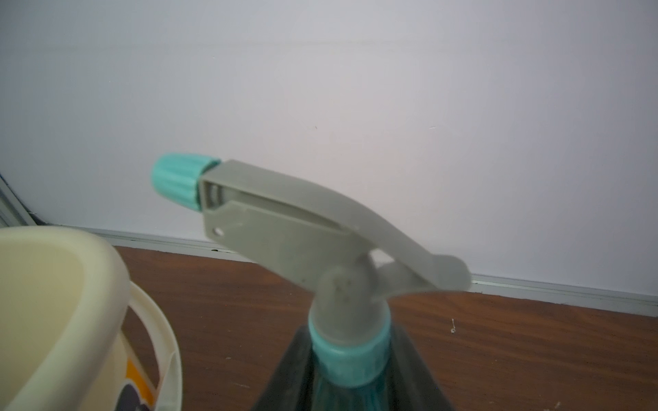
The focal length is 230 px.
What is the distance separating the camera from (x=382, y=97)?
27.1 cm

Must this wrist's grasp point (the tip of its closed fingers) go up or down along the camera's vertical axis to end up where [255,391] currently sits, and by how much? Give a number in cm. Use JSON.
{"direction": "down", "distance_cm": 12.4}

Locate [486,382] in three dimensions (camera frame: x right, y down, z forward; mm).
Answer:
(152, 171, 240)

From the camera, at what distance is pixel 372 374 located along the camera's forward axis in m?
0.07

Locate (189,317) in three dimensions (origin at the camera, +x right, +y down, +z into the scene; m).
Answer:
(-0.202, 0.138, 0.308)

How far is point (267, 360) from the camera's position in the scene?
0.852ft

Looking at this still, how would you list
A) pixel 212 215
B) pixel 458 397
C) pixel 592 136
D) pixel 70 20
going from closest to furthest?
1. pixel 212 215
2. pixel 458 397
3. pixel 592 136
4. pixel 70 20

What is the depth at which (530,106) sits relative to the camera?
0.820 feet

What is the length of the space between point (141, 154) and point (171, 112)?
100 mm

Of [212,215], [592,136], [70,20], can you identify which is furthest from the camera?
[70,20]

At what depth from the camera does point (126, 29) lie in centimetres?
28.6

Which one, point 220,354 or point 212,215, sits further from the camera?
point 220,354

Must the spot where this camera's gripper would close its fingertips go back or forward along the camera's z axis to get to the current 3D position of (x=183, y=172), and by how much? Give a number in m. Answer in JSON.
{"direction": "back", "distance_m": 0.027}

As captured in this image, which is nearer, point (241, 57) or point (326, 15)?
point (326, 15)

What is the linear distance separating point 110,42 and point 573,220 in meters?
0.63

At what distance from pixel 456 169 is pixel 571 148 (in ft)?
0.39

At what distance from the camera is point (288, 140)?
315 millimetres

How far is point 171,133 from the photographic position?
0.34m

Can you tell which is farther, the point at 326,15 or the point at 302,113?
the point at 302,113

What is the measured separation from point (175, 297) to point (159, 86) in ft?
0.91

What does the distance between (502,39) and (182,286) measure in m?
0.50

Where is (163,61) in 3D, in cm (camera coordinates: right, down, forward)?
(-22.7, -17.4, 29.5)

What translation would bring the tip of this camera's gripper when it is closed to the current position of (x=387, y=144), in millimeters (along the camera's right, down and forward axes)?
(59, -125, 199)

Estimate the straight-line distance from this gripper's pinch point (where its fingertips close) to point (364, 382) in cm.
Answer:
2.5

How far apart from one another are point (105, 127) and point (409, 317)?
1.705ft

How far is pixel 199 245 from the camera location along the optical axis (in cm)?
42.9

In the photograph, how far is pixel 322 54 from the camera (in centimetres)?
26.1
